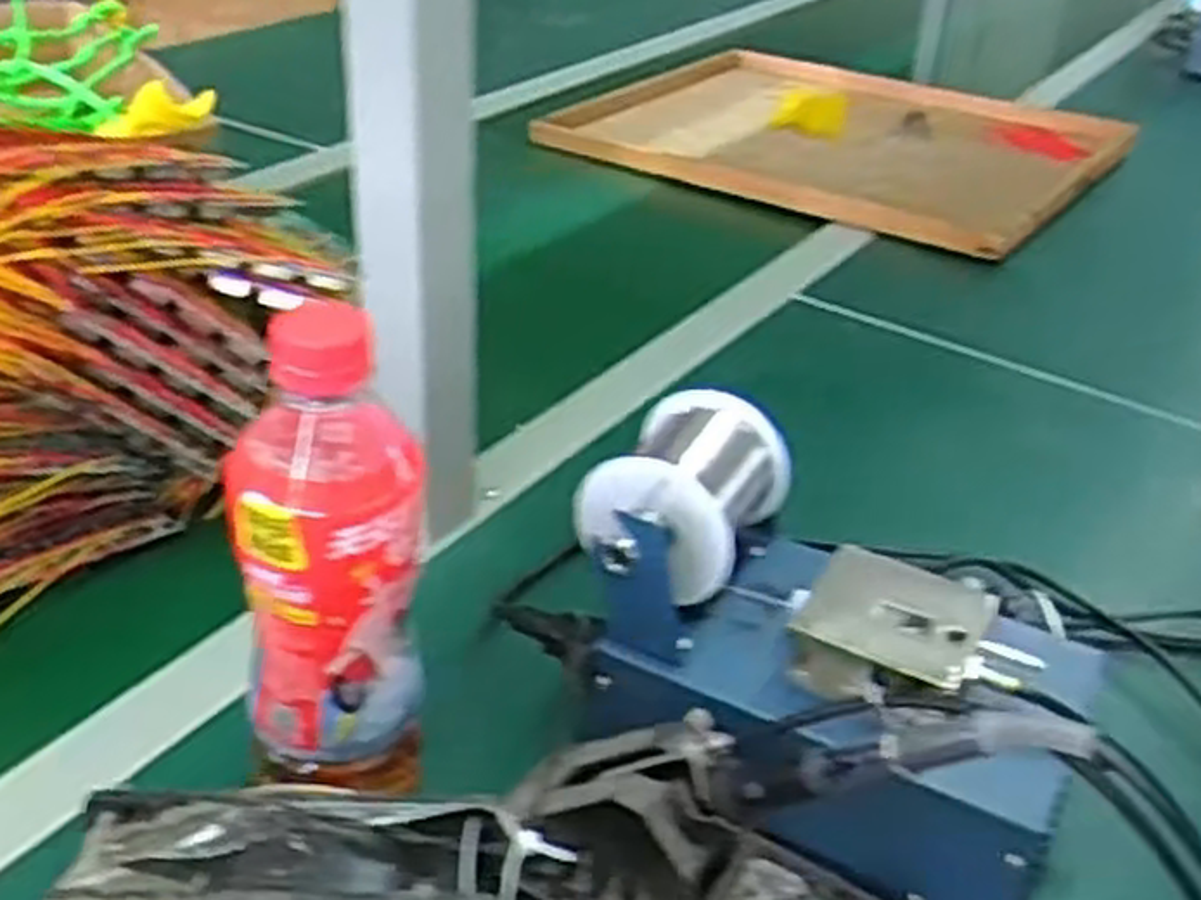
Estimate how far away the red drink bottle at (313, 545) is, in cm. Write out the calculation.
Opposite edges: (323, 299), (323, 784)
Actual size: about 17.4 cm
Apparent size = 784 - 299 = 485 px
Focal length: about 1260 px
Depth = focal length * actual size / apparent size = 1260 * 17.4 / 485 = 45.2 cm
